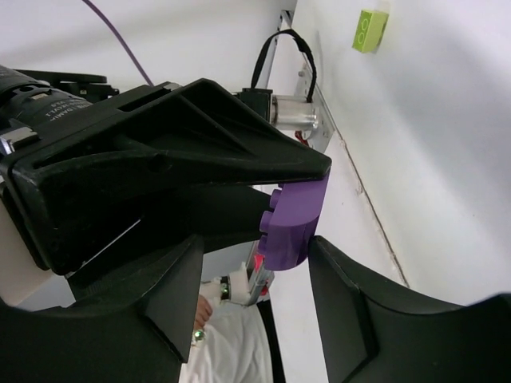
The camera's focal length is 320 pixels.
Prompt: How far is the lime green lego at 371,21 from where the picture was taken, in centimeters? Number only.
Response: 38.3

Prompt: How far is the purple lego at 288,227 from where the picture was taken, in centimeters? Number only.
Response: 13.2

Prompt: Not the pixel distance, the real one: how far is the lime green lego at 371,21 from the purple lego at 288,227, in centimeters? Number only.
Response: 36.1

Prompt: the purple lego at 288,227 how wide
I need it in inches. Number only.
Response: 0.9

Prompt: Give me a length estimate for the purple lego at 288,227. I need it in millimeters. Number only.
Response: 42

